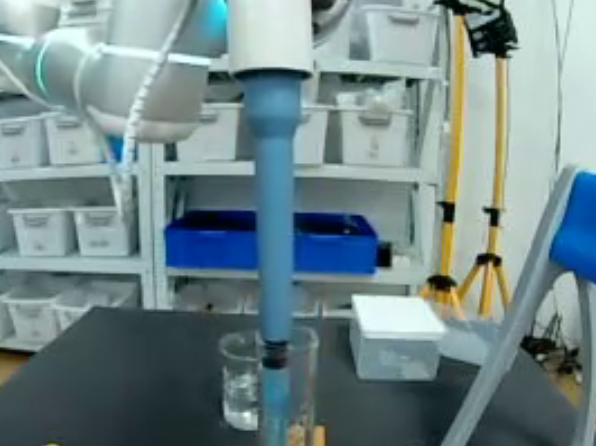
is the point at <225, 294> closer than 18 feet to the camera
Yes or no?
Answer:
yes
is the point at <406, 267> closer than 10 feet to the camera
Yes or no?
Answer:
yes
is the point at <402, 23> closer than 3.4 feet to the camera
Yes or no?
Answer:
no
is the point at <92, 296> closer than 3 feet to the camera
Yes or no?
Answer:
no
